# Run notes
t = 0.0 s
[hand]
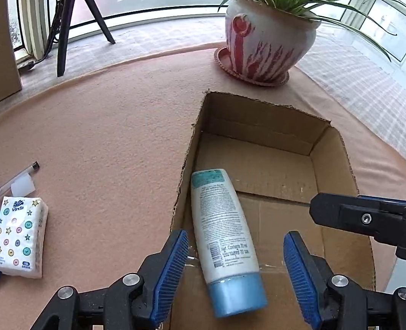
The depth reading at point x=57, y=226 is 19.9 centimeters.
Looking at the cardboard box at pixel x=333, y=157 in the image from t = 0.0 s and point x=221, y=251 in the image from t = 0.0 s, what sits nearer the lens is point x=221, y=251 in the image from t = 0.0 s.
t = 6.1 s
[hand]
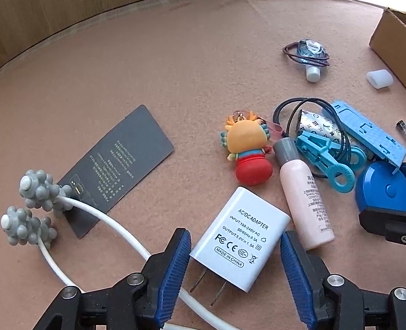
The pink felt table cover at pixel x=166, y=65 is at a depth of 20.6 centimeters.
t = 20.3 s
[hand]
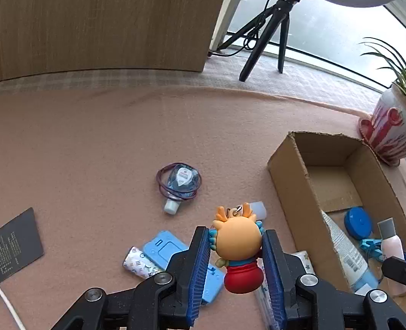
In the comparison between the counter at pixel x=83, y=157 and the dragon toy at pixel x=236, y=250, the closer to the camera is the dragon toy.
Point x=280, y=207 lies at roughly 27.3 centimeters from the camera.
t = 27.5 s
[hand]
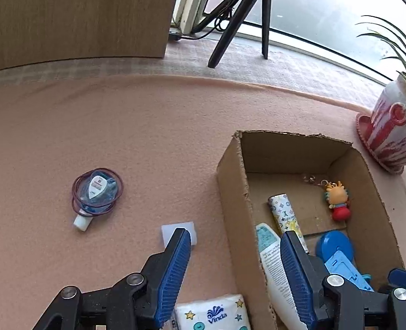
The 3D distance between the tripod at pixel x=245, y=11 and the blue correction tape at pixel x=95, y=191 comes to 32.6 centimeters.
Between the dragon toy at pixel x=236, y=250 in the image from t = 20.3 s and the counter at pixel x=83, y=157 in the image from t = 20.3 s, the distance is 21.4 centimeters.
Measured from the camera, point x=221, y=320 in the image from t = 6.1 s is 10.4 centimeters away.
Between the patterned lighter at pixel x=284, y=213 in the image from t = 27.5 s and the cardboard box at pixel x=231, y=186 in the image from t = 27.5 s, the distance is 6.6 centimeters.
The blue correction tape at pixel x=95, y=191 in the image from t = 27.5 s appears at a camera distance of 19.0 centimeters.
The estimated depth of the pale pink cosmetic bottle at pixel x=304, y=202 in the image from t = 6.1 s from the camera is 12.2 centimeters.
